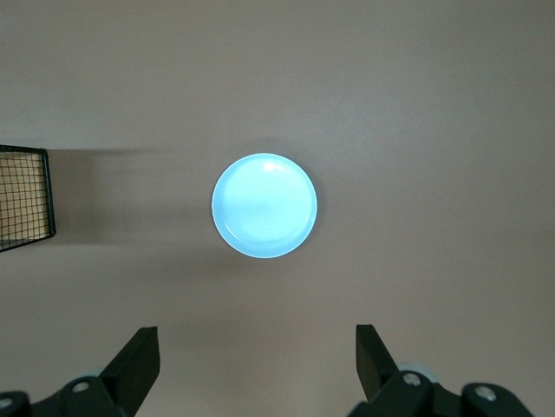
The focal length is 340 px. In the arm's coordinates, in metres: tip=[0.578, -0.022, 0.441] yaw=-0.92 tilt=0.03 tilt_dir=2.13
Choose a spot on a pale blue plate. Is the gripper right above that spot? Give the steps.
Pale blue plate: pixel (264, 208)
Going straight down, the gripper lands at: (278, 215)
Offset right in the picture: about -0.024 m
Offset up in the picture: about 0.013 m
Picture right, in the arm's axes = (cos(yaw), sin(yaw)) = (cos(-0.92), sin(-0.92)) = (0.606, -0.796)
Picture up, in the arm's axes = (-sin(yaw), cos(yaw)) = (0.796, 0.606)
Move = offset right * picture right + offset up * picture up = -0.024 * (0.606, -0.796) + 0.013 * (0.796, 0.606) = (-0.004, 0.027) m
New position = tip + move = (0.578, -0.022) + (-0.004, 0.027) = (0.574, 0.005) m
Length of the move = sqrt((-0.004)^2 + 0.027^2) = 0.027 m
Lined up (within 0.02 m)? 0.027 >= 0.02, so no
